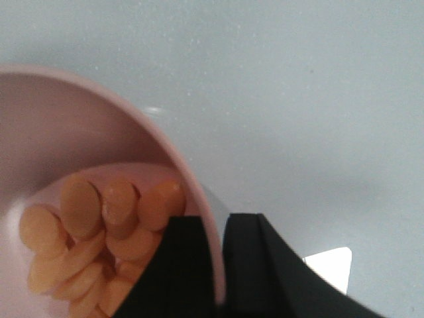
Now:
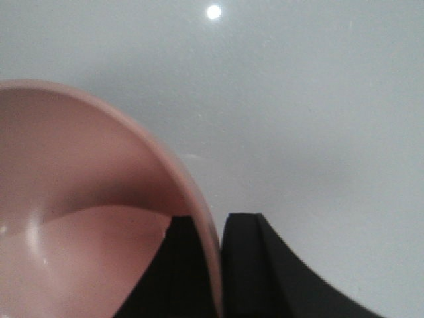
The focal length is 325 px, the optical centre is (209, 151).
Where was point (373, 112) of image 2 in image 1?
[396, 51]
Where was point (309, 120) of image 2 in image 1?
[305, 79]
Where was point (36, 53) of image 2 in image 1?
out of view
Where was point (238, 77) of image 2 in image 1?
[190, 29]
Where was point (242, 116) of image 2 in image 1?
[207, 90]
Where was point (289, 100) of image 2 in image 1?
[271, 53]
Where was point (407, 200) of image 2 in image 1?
out of view
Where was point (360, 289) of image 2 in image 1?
[405, 303]
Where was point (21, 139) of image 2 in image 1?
out of view
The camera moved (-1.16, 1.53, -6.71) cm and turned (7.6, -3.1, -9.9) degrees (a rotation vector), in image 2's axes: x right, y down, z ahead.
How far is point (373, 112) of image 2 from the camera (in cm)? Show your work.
Same point in image 1: (396, 51)
Lens distortion: small
Corrected for the turn = (396, 51) rotated by (-7.6, 3.1, 9.9) degrees = (426, 129)
Shift in x = 426 - 373 = 53 px
Pixels from centre = 426 - 209 = 217 px
Depth = (focal length · move right - pixels from centre · move ahead) / shift = (325 · (-1.16) - 217 · (-6.71)) / 53 = (-377 - (-1456.07)) / 53 = 1079.07 / 53 = 20.4 cm
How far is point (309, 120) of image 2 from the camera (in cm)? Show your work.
Same point in image 1: (305, 79)
Lens distortion: small
Corrected for the turn = (305, 79) rotated by (-7.6, 3.1, 9.9) degrees = (330, 141)
Shift in x = 330 - 309 = 21 px
Pixels from centre = 330 - 209 = 121 px
Depth = (focal length · move right - pixels from centre · move ahead) / shift = (325 · (-1.16) - 121 · (-6.71)) / 21 = (-377 - (-811.91)) / 21 = 434.91 / 21 = 20.7 cm
